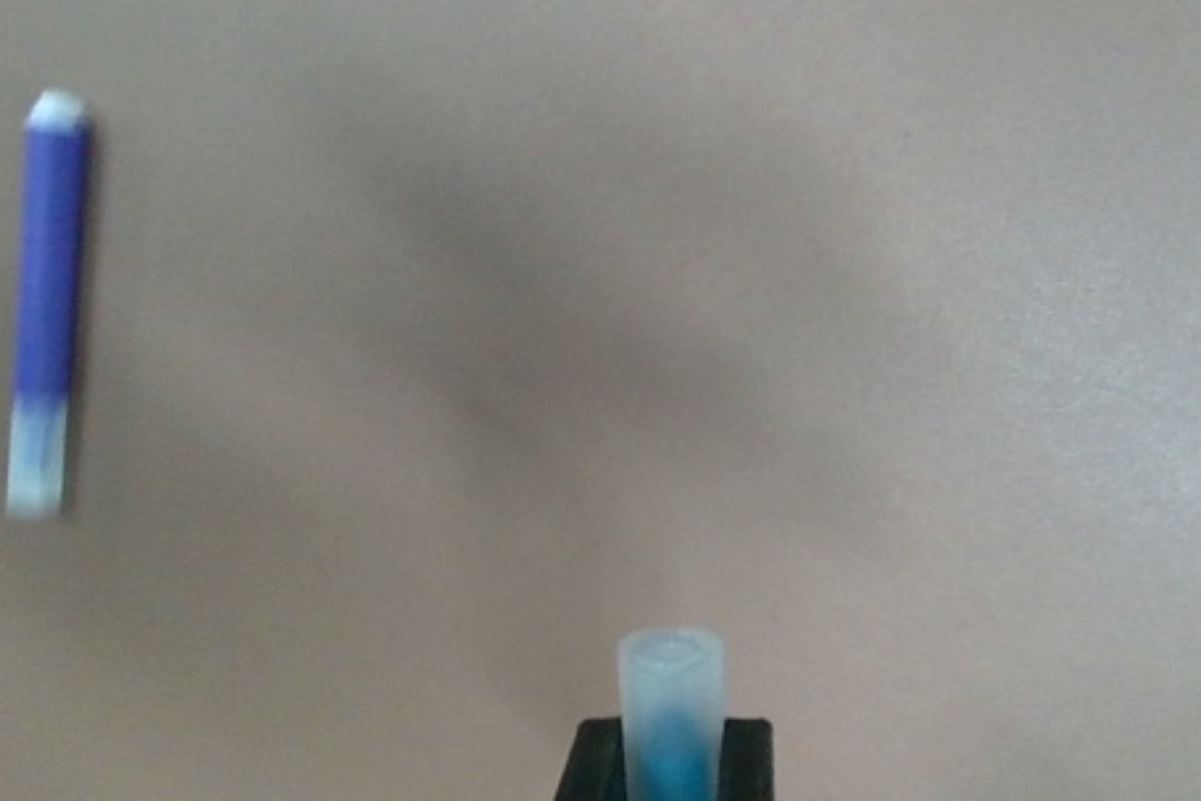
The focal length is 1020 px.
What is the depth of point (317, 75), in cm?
30.8
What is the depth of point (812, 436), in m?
0.306
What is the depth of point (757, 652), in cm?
31.9
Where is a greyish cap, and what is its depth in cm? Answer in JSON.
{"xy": [667, 786], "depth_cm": 14.3}
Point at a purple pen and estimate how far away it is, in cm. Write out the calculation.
Location: (48, 296)
Edge pixels: (38, 518), (60, 89)
Span in pixels = √((60 - 38)² + (518 - 89)²) = 430 px
Real span ≈ 14.2 cm
Depth = focal length · real span / span in pixels = 1020 · 14.2 / 430 = 33.7 cm
